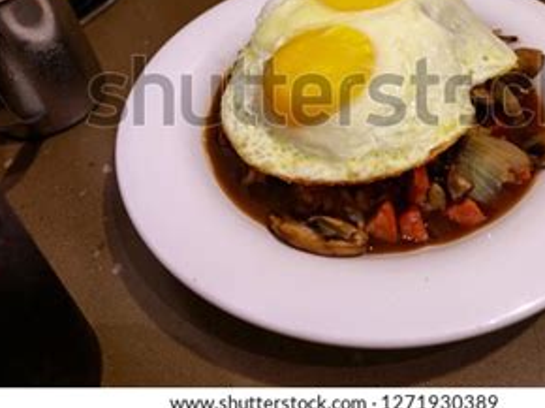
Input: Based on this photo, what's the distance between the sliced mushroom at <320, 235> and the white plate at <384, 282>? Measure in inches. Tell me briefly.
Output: It's about 1.7 inches.
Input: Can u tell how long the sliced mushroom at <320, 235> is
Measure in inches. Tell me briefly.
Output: close to 1.9 inches
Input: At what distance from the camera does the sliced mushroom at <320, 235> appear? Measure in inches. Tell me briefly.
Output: Approximately 14.2 inches.
